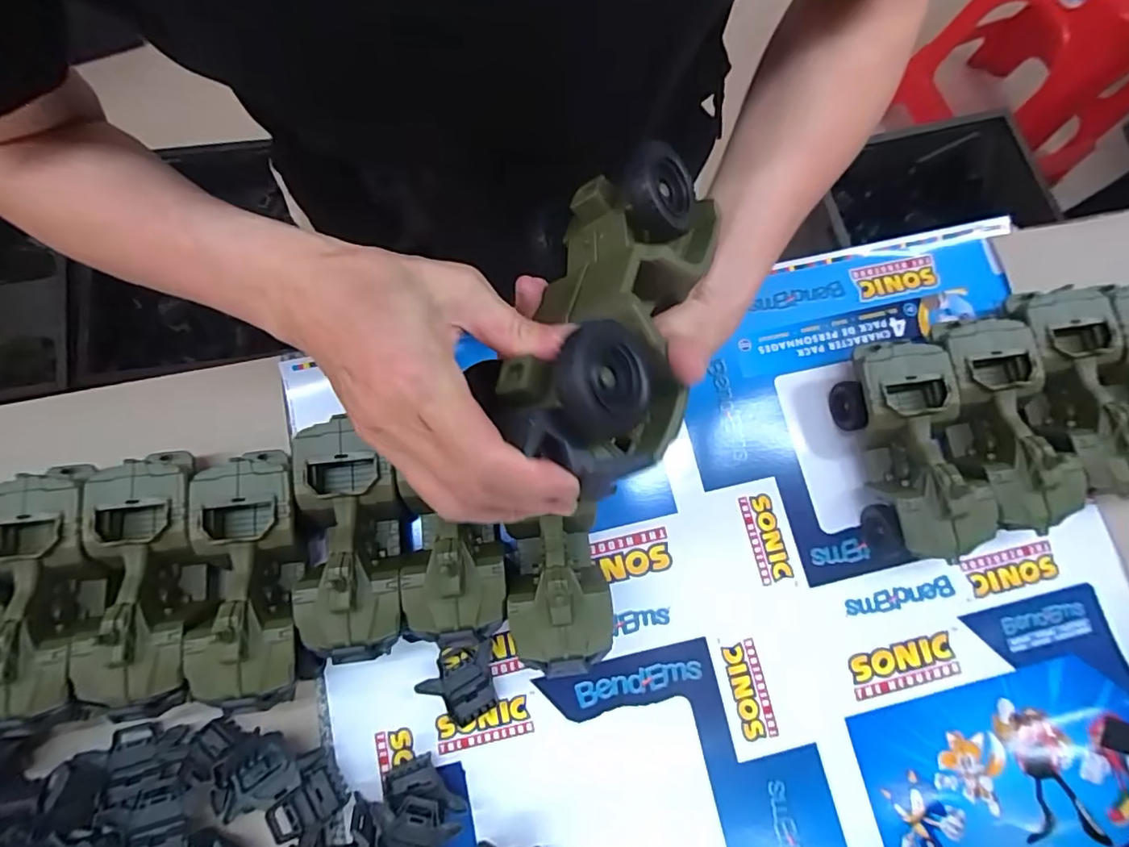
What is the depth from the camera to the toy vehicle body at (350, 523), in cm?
44.6
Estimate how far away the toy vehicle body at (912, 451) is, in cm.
47.6
